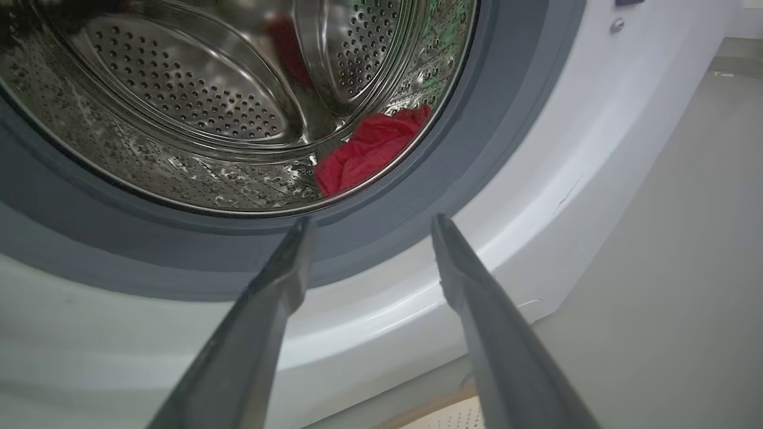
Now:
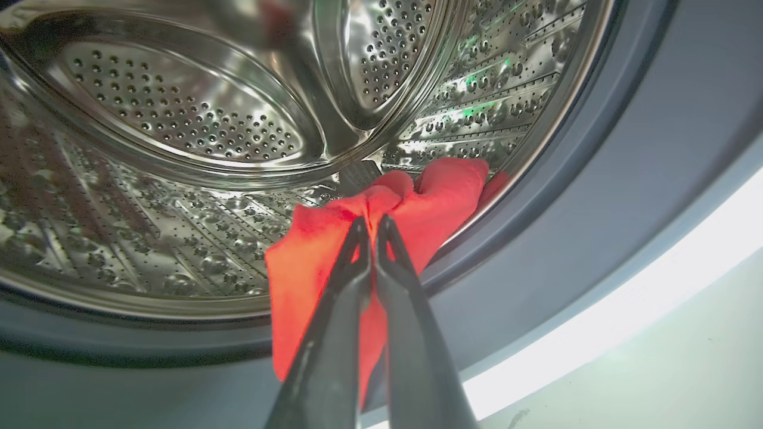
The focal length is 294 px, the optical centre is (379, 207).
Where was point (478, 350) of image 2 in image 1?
[386, 227]
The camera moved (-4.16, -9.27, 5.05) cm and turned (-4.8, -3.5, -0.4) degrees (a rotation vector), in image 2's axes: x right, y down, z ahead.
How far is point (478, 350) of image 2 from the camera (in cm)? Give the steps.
Same point in image 1: (386, 227)
Lens distortion: small
With the camera's turn undone = (386, 227) rotated by (4.8, 3.5, 0.4) degrees = (404, 202)
Disparity in y = 202 - 350 = -148 px
Pixels from centre = 202 - 207 = -5 px
Depth = (focal length * move down - pixels from centre * move ahead) / disparity = (294 * (-9.27) - (-5) * 5.05) / (-148) = (-2725.38 - (-25.25)) / (-148) = -2700.13 / (-148) = 18.2 cm
